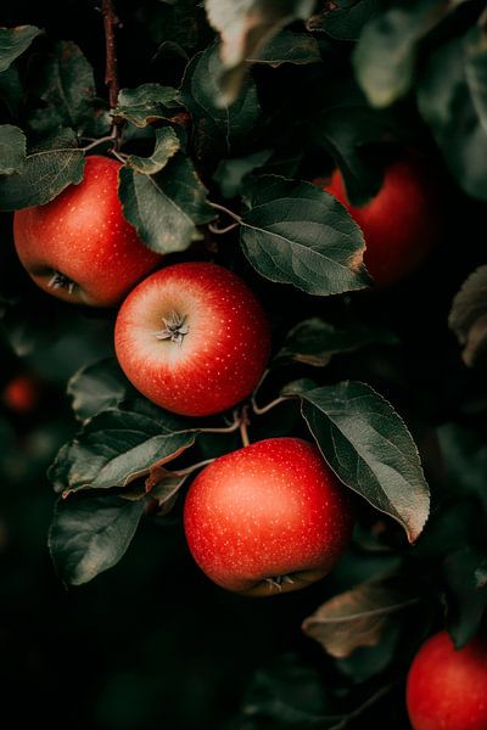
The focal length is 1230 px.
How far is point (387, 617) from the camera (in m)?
0.634
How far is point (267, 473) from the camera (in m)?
0.535
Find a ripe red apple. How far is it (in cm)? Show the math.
Position in the image: (268, 517)
Edges: (188, 542), (348, 494)
Apparent size = √((348 − 188)² + (542 − 494)²) = 167 px
Physical size ≈ 7.3 cm
Depth = focal length × physical size / apparent size = 1230 × 7.3 / 167 = 53.8 cm
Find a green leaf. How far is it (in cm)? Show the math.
Position in the image: (369, 450)
Edges: (323, 387), (424, 524)
Apparent size = √((424 − 323)² + (524 − 387)²) = 170 px
Physical size ≈ 7.3 cm
Depth = focal length × physical size / apparent size = 1230 × 7.3 / 170 = 52.8 cm
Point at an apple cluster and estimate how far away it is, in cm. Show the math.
Position in the image: (196, 374)
Edges: (72, 187), (317, 578)
Apparent size = √((317 − 72)² + (578 − 187)²) = 461 px
Physical size ≈ 20.4 cm
Depth = focal length × physical size / apparent size = 1230 × 20.4 / 461 = 54.4 cm
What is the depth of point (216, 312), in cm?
54.1
